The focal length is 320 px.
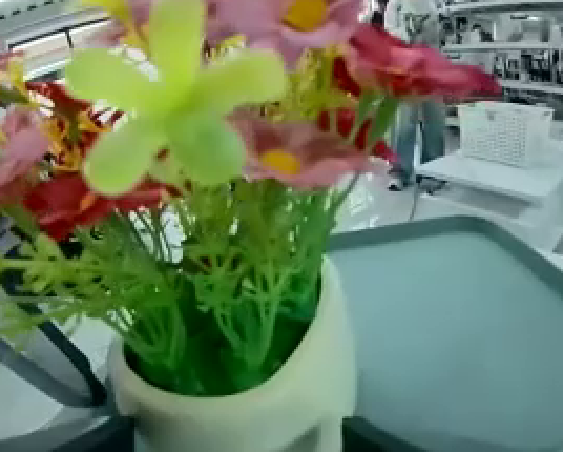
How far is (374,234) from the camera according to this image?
1.085ft

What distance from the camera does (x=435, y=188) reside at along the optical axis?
1.347 meters

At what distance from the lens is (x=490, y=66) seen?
10.811ft

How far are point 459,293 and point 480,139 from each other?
1292mm

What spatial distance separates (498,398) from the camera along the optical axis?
0.157m

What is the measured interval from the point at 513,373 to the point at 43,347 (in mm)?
261

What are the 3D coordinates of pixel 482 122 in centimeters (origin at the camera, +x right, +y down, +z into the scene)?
(83.0, -43.0, 122.7)

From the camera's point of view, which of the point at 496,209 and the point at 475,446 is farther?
the point at 496,209

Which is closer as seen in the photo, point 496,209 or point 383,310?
point 383,310

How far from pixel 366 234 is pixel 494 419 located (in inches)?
8.30

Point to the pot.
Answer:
(238, 413)

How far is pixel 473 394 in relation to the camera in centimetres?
16.3

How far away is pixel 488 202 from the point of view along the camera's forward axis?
1.128 metres

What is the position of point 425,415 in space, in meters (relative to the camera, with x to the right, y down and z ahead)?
(0.084, 0.103, 0.156)

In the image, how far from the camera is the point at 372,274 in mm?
287

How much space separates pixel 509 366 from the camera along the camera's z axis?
6.91 inches

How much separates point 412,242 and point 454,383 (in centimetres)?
17.2
